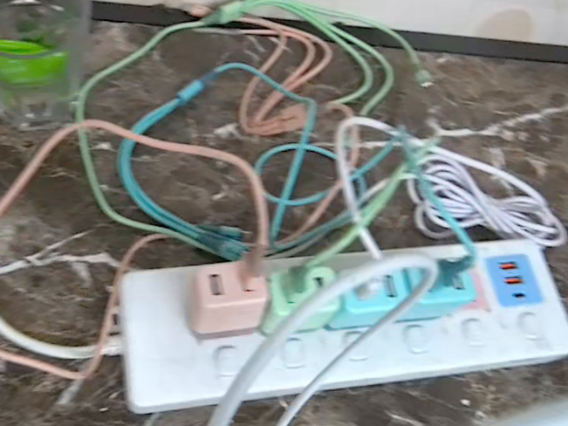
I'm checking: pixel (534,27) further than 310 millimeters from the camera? Yes
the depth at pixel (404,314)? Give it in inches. The depth is 14.9 inches.
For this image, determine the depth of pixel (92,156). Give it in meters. Approximately 0.414 meters.
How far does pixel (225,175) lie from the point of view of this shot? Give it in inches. Close to 17.4 inches.
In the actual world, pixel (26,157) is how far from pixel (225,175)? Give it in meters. roughly 0.147 meters
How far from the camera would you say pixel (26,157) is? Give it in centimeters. About 39.9 centimeters from the camera.
